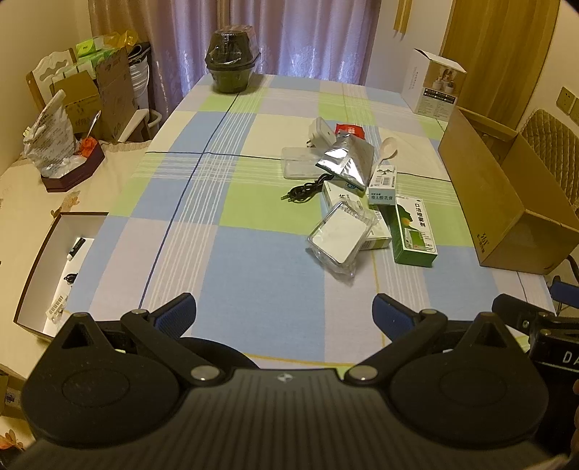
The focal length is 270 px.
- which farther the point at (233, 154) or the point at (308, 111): the point at (308, 111)
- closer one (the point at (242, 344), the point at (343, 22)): the point at (242, 344)
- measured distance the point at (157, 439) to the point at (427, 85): 84.1 centimetres
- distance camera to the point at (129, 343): 8.1 centimetres
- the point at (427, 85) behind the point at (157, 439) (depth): 57.1 centimetres
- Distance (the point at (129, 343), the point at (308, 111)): 64.1 centimetres
